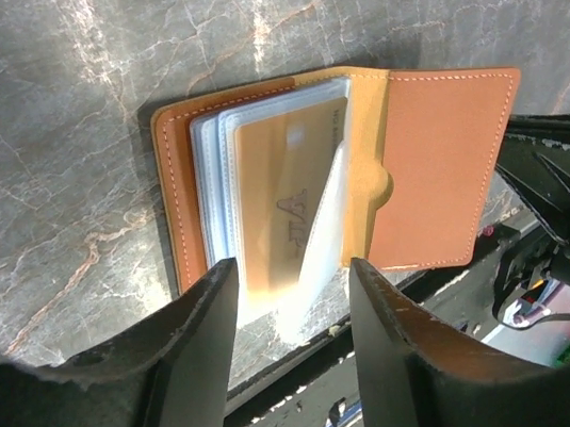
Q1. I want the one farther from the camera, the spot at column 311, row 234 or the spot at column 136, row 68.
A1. spot at column 311, row 234

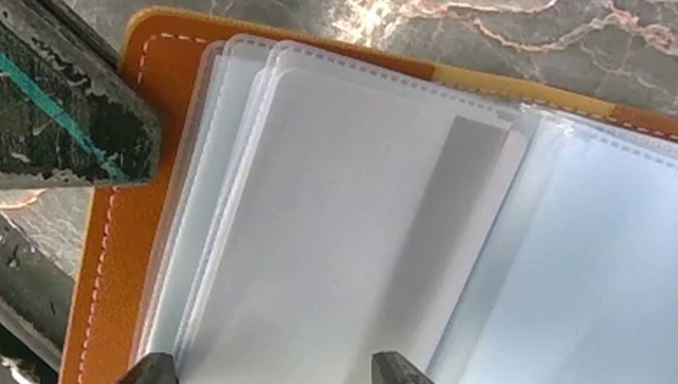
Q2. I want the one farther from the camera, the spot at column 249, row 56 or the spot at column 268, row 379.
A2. spot at column 268, row 379

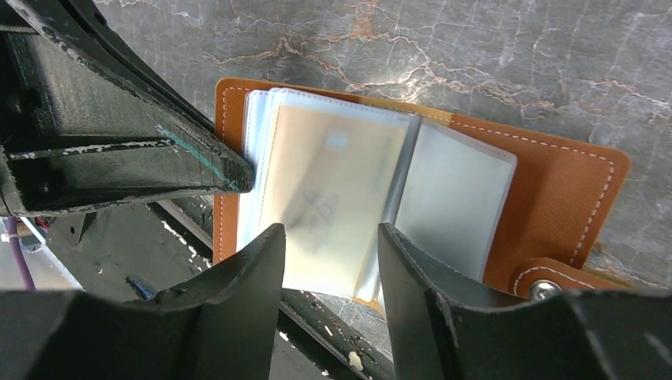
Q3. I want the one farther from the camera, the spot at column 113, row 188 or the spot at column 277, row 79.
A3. spot at column 277, row 79

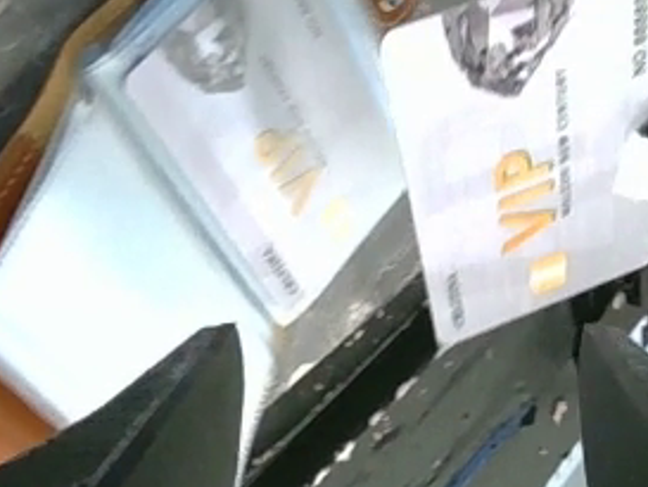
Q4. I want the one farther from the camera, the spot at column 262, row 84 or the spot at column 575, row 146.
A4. spot at column 262, row 84

